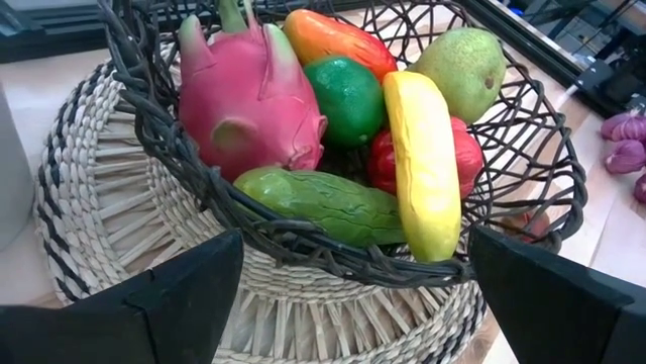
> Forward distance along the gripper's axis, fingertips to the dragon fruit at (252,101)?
Roughly 85mm
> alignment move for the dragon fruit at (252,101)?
Left by 50mm, up by 37mm
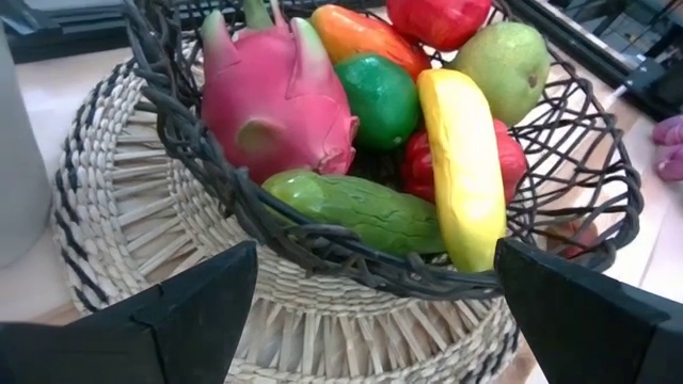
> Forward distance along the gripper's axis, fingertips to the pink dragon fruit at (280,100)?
Roughly 82mm
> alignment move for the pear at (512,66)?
Right by 115mm, up by 58mm
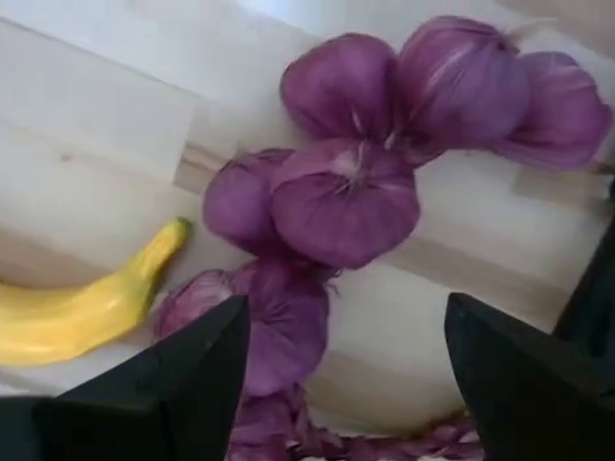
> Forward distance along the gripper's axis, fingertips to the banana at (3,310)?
Roughly 73mm
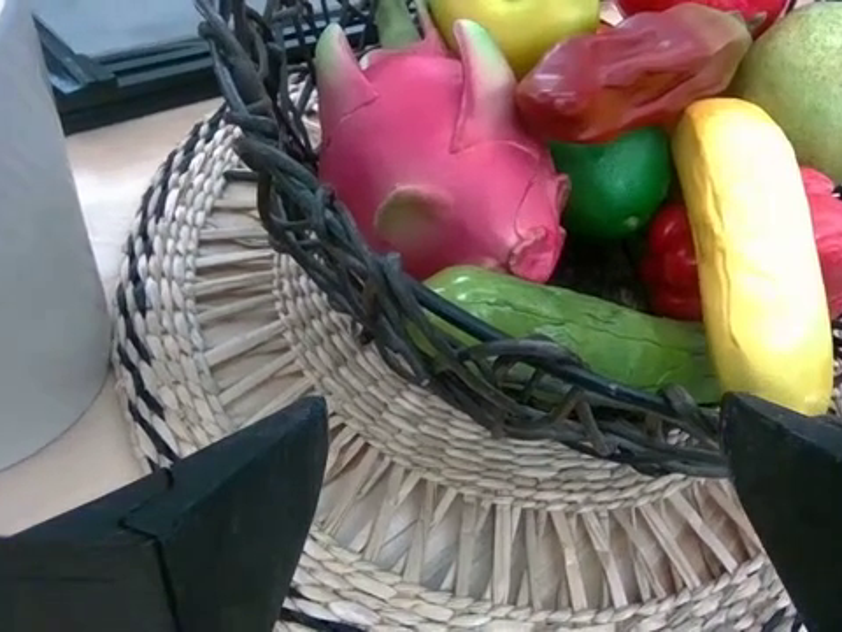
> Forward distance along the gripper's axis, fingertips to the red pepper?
Roughly 115mm
